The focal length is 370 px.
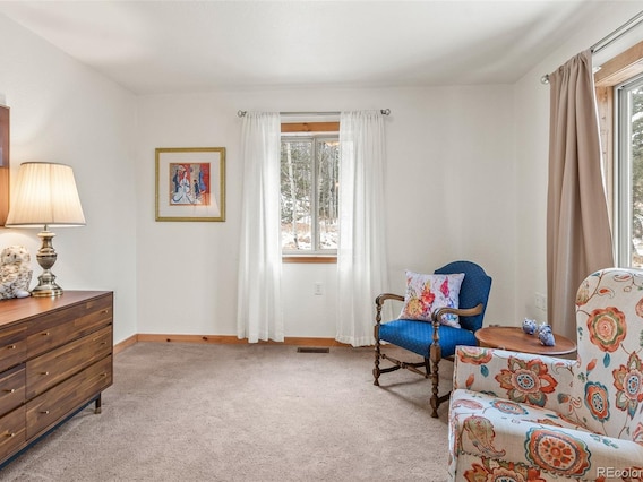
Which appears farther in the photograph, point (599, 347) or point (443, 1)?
point (443, 1)

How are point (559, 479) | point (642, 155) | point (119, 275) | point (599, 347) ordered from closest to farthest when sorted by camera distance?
point (559, 479) → point (599, 347) → point (642, 155) → point (119, 275)

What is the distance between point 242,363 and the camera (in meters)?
3.19

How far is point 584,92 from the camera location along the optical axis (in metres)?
2.34

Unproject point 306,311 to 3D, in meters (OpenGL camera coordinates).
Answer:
(-0.15, -0.70, -3.69)

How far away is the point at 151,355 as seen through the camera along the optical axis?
3335 mm

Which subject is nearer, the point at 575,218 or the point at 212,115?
the point at 575,218

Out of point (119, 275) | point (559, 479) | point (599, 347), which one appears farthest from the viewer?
point (119, 275)

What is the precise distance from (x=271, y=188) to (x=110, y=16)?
69.1 inches

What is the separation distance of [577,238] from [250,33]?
8.37ft

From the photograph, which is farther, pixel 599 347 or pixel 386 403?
pixel 386 403

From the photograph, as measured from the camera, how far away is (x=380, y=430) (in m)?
2.19

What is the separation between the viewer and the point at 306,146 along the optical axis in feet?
12.3

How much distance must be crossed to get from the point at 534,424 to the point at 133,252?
3.60 meters

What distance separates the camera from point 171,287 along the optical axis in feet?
12.3

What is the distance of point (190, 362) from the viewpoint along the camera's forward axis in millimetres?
3190

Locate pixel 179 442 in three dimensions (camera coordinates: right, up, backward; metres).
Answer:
(-0.78, -1.10, -2.01)

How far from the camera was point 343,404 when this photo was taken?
2.51m

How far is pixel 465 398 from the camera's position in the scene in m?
1.60

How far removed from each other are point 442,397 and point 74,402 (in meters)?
2.21

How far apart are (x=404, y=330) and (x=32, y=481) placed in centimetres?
222

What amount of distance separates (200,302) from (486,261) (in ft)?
9.23

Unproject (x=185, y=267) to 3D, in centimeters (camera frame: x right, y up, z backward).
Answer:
(-138, -27, -373)
